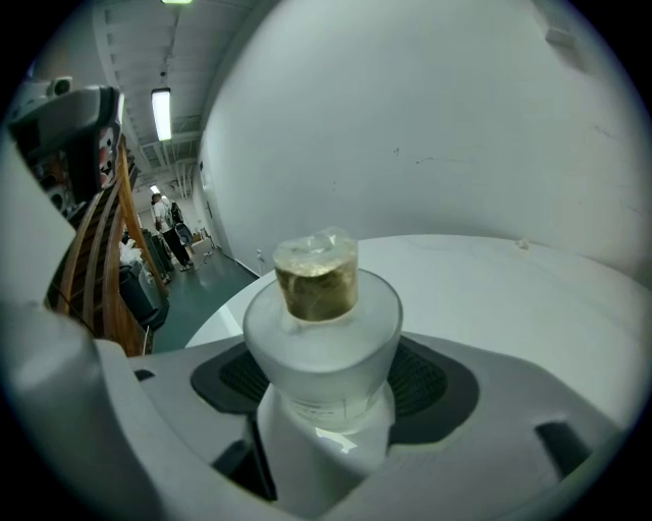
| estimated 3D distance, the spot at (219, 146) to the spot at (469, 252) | 2286 millimeters |
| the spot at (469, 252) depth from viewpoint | 233 millimeters |
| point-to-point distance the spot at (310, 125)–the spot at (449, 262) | 684 millimeters |
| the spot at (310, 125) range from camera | 516 millimeters |
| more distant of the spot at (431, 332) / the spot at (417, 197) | the spot at (417, 197) |
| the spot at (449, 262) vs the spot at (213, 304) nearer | the spot at (449, 262) |
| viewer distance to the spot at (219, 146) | 1338 millimeters |
